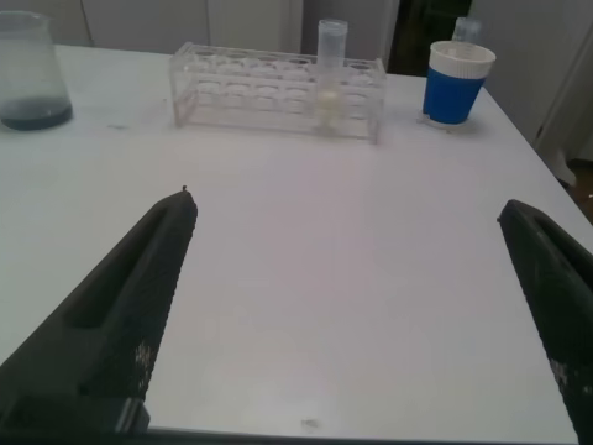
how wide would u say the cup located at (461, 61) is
6 cm

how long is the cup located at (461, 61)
10 cm

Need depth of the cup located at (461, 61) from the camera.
45 cm

